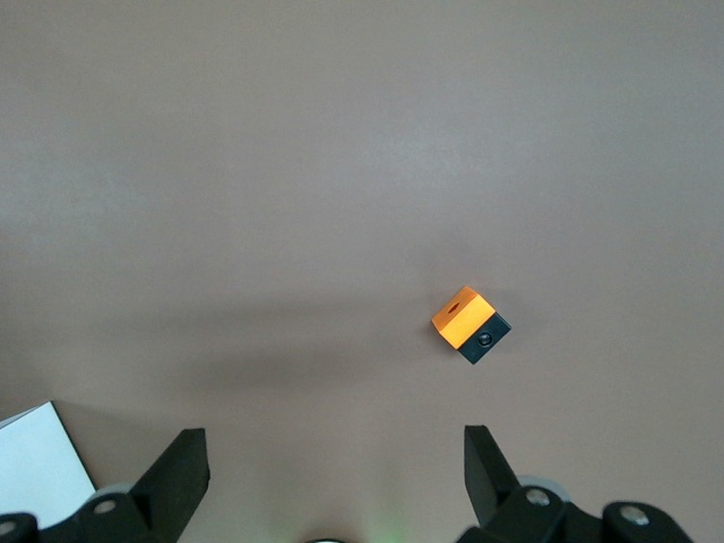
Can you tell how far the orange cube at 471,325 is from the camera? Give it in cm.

Approximately 56.2 cm.

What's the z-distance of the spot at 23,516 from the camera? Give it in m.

Roughly 0.099 m from the viewpoint.

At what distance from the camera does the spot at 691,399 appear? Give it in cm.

65.7 cm.

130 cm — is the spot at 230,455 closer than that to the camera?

Yes

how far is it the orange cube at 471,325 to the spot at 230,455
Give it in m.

Looks like 0.420 m.

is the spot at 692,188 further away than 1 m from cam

No

